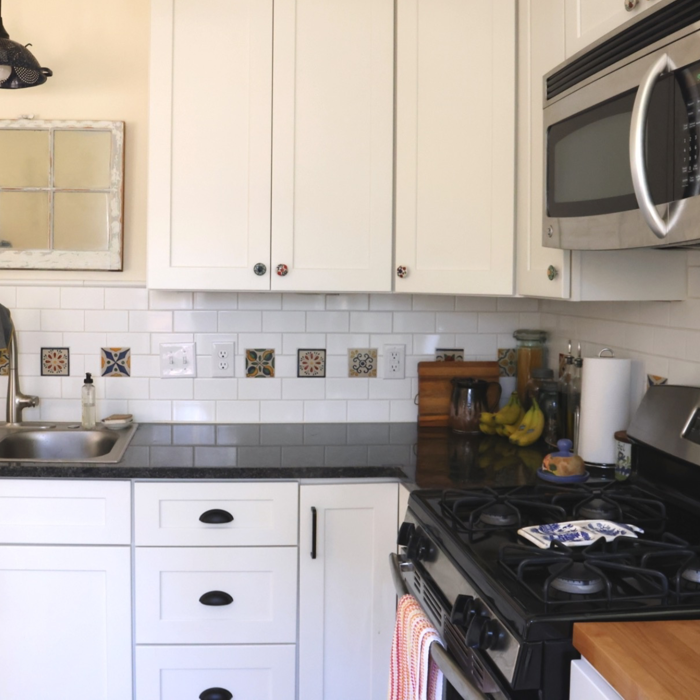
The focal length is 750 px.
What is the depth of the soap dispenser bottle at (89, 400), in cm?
256.6
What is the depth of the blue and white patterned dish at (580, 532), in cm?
147.4
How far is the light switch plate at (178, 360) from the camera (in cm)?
267.4
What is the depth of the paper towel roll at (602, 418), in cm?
205.3
